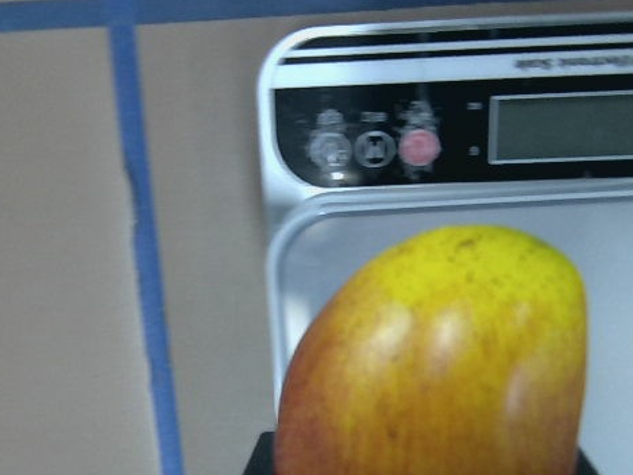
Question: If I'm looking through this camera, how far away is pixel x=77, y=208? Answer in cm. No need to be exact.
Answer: roughly 25 cm

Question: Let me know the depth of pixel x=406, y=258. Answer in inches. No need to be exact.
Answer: roughly 5 in

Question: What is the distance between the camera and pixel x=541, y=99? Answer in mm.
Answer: roughly 210 mm

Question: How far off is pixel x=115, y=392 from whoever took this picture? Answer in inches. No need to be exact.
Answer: roughly 11 in

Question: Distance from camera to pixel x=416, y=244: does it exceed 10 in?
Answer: no

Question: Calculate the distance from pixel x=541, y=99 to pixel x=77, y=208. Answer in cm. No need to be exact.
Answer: roughly 18 cm

